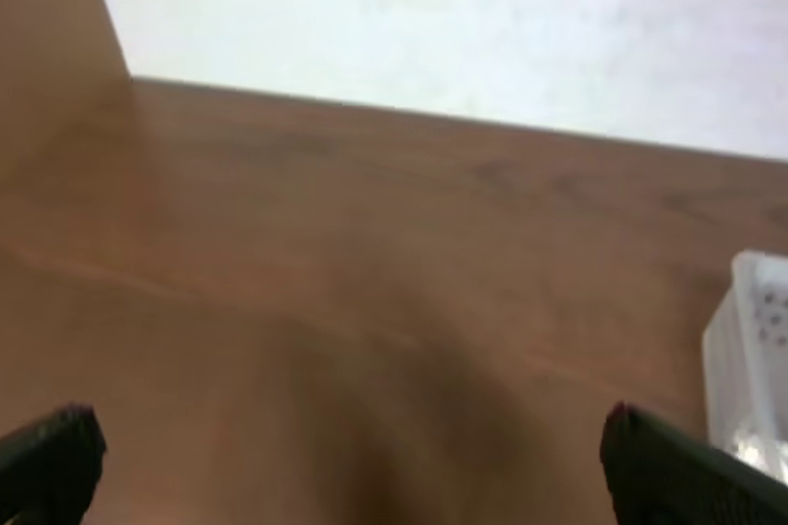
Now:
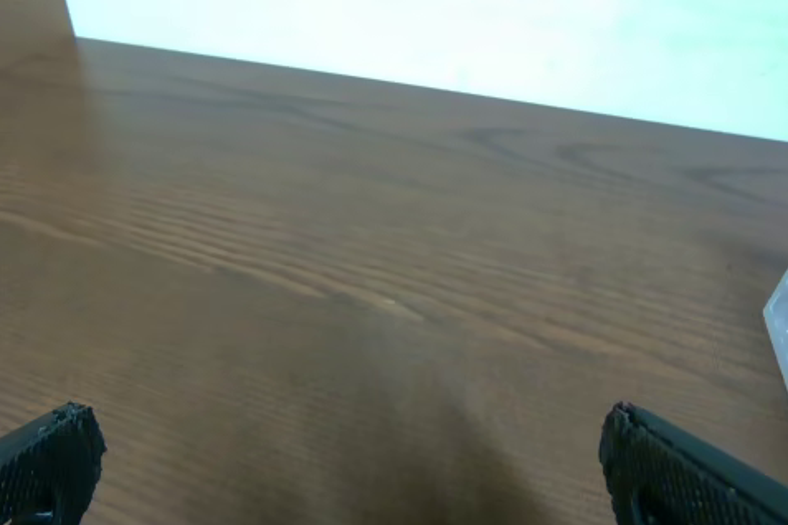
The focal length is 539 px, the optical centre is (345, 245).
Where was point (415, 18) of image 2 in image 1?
[427, 61]
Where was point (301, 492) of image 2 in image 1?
[356, 490]
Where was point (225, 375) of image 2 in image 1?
[297, 406]
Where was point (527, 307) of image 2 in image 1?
[515, 340]
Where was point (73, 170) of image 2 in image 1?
[156, 228]
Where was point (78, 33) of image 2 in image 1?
[133, 73]
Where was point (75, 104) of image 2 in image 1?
[143, 157]
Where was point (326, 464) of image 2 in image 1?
[371, 470]
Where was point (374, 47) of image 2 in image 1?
[392, 83]
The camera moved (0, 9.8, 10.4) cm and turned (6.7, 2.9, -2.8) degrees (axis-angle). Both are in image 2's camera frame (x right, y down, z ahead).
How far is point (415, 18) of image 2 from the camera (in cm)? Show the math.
In image 1: (427, 61)
Lens distortion: small
Without the rotation = (427, 61) rotated by (-6.7, -2.9, 2.8) degrees = (404, 133)
Parallax in y = 133 - 18 = 115 px
Pixels from centre = 133 - 245 = -112 px
Depth = (focal length · move down - pixels from centre · move ahead) / parallax = (539 · 9.8 - (-112) · 10.4) / 115 = (5282.2 - (-1164.8)) / 115 = 6447 / 115 = 56.1 cm
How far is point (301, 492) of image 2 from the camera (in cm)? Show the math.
In image 1: (356, 490)
Lens distortion: small
Without the rotation = (356, 490) rotated by (-6.7, -2.9, 2.8) degrees = (314, 571)
Parallax in y = 571 - 492 = 79 px
Pixels from centre = 571 - 245 = 326 px
Depth = (focal length · move down - pixels from centre · move ahead) / parallax = (539 · 9.8 - 326 · 10.4) / 79 = (5282.2 - 3390.4) / 79 = 1891.8 / 79 = 23.9 cm
